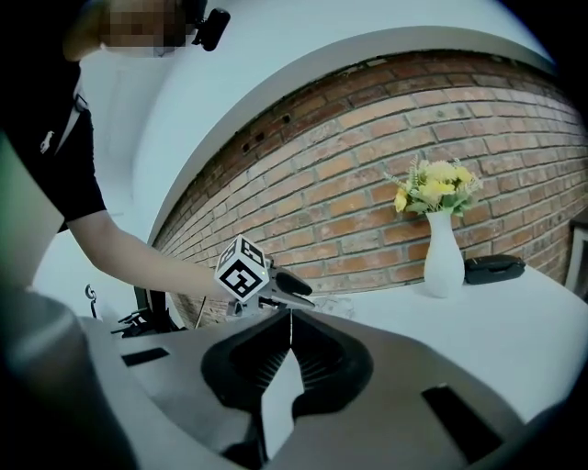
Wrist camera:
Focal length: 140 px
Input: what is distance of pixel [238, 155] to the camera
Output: About 499 millimeters
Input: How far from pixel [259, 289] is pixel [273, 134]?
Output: About 489 millimeters
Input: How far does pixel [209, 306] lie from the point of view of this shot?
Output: About 901 millimeters
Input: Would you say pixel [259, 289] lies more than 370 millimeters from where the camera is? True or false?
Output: False
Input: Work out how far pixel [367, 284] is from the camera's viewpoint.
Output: About 381 millimeters
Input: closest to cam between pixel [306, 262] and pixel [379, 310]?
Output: Pixel [379, 310]
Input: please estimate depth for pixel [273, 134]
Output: About 417 millimeters
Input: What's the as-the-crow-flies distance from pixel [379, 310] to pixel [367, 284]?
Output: About 102 millimeters
